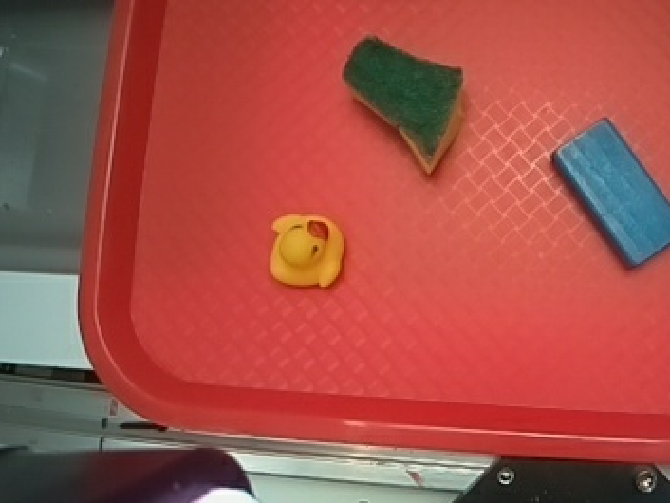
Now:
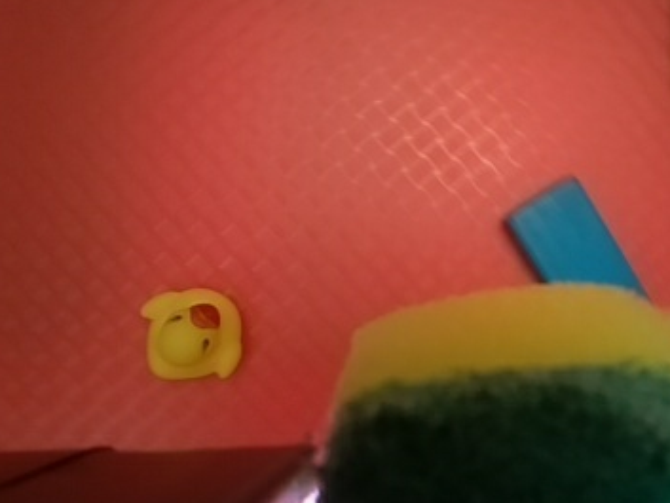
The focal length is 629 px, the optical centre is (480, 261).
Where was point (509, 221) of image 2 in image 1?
[554, 156]
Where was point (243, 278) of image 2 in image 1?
[347, 213]
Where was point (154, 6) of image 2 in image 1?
[287, 21]
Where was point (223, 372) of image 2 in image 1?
[324, 283]
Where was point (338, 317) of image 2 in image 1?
[420, 243]
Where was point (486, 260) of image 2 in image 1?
[539, 194]
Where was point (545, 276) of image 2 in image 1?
[586, 196]
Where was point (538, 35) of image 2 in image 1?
[571, 18]
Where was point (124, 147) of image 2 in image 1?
[263, 119]
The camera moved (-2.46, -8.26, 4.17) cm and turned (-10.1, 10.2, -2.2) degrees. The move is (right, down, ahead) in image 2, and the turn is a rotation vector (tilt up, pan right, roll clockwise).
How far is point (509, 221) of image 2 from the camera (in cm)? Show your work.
Match in image 1: (554, 156)
Lens distortion: small
Corrected for the turn = (554, 156) rotated by (10.1, -10.2, 2.2) degrees = (449, 39)
Disparity in y = 39 − 221 = -182 px
Pixels from centre = 39 − 261 = -222 px
Depth = (focal length × move down − pixels from centre × move ahead) ÷ disparity = (629 × (-8.26) − (-222) × 4.17) ÷ (-182) = (-5195.54 − (-925.74)) ÷ (-182) = -4269.8 ÷ (-182) = 23.5 cm
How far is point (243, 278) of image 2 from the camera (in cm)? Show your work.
Match in image 1: (347, 213)
Lens distortion: small
Corrected for the turn = (347, 213) rotated by (10.1, -10.2, 2.2) degrees = (222, 84)
Disparity in y = 84 − 278 = -194 px
Pixels from centre = 84 − 261 = -177 px
Depth = (focal length × move down − pixels from centre × move ahead) ÷ disparity = (629 × (-8.26) − (-177) × 4.17) ÷ (-194) = (-5195.54 − (-738.09)) ÷ (-194) = -4457.45 ÷ (-194) = 23.0 cm
